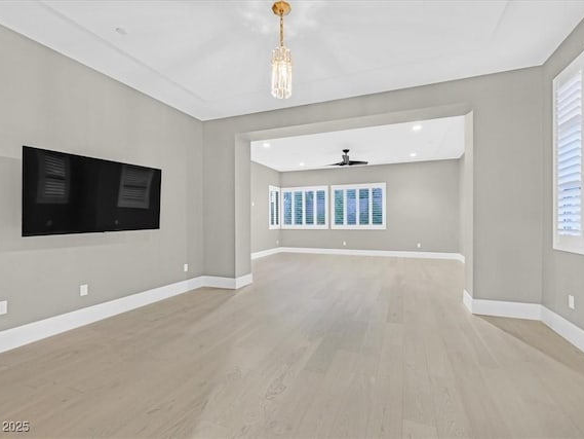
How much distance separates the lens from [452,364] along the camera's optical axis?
7.64 ft

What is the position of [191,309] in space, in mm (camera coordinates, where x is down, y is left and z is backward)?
(1204, 1337, -3879)

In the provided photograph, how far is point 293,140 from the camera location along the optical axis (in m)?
6.52

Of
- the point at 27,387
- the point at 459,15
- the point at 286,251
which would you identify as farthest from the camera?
the point at 286,251

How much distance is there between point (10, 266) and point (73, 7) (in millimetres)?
2389

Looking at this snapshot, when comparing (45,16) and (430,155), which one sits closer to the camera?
(45,16)

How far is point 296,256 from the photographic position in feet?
30.5

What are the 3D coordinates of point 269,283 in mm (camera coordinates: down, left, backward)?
(1201, 420, -5451)

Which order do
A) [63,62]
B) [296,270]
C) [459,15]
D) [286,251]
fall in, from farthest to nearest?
1. [286,251]
2. [296,270]
3. [63,62]
4. [459,15]

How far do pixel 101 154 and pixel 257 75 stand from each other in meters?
2.14

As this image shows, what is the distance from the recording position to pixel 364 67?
3385mm

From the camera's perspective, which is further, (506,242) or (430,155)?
(430,155)

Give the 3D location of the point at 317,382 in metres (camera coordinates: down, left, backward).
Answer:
(1.19, -0.19, -2.09)

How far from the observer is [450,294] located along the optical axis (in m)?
4.53

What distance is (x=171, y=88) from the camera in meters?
4.00

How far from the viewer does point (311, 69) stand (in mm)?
3442

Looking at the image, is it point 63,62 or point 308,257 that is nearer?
point 63,62

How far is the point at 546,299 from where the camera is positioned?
3.17 m

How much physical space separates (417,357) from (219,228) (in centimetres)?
370

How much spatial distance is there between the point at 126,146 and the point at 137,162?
0.24m

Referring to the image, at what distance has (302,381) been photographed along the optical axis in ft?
6.94

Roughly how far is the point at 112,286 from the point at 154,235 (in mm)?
875

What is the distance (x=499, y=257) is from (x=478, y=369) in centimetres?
177
